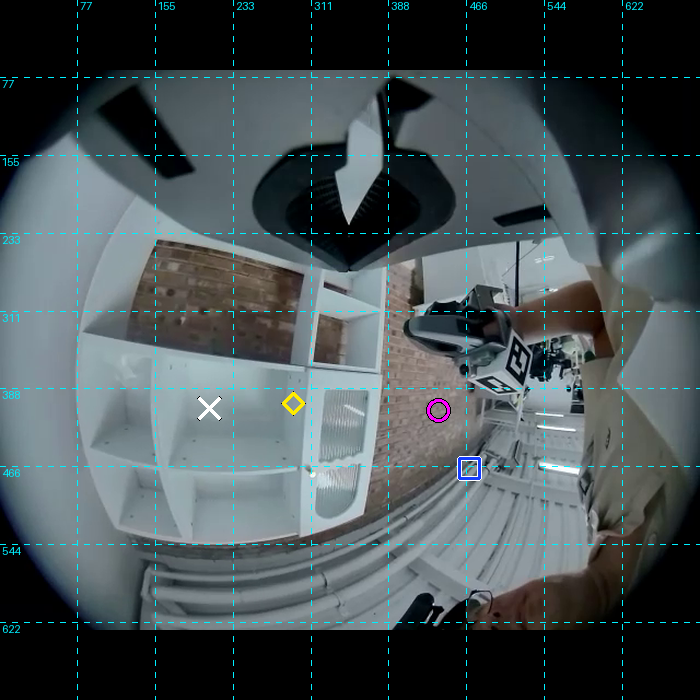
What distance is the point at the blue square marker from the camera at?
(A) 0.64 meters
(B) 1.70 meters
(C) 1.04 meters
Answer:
B
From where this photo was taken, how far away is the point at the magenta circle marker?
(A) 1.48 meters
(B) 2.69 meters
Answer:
A
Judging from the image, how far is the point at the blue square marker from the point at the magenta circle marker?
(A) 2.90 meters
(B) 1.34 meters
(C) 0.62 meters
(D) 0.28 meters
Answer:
B
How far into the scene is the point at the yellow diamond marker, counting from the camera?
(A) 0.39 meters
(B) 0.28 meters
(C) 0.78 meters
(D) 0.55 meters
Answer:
D
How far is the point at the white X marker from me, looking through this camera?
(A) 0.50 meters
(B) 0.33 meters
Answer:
A
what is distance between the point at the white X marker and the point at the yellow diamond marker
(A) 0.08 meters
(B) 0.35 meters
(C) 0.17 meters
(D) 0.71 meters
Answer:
B
